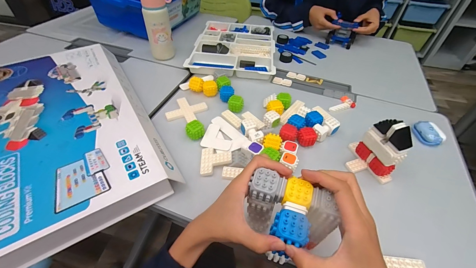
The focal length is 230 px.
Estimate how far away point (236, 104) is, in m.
0.56
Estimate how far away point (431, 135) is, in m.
0.52
